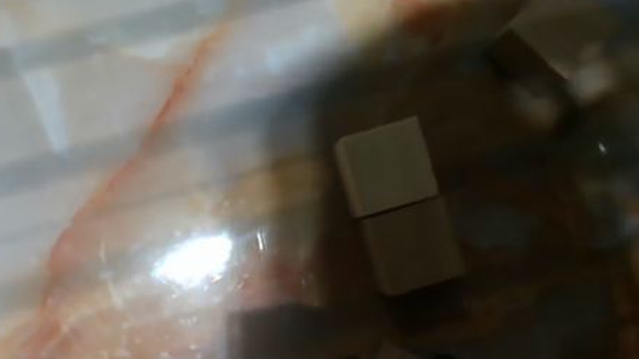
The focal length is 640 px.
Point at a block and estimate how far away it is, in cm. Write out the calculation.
Location: (382, 155)
Opposite edges: (374, 128), (396, 206)
Apparent size = sqrt((396 - 374)^2 + (206 - 128)^2) = 81 px
Actual size: about 3.0 cm
Distance = focal length * actual size / apparent size = 640 * 3.0 / 81 = 23.7 cm
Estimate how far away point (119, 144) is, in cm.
26.0
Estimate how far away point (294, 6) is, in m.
0.263
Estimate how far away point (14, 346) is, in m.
0.257
